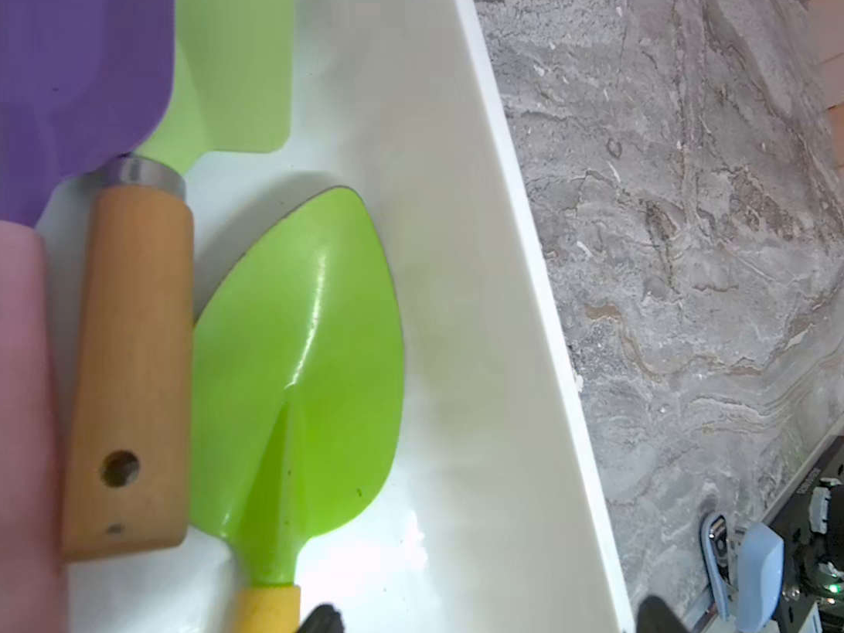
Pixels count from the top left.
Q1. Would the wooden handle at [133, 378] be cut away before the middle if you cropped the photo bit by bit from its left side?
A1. yes

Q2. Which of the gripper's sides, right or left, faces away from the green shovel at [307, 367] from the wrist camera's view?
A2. right

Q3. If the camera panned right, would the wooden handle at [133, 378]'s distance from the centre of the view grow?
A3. yes

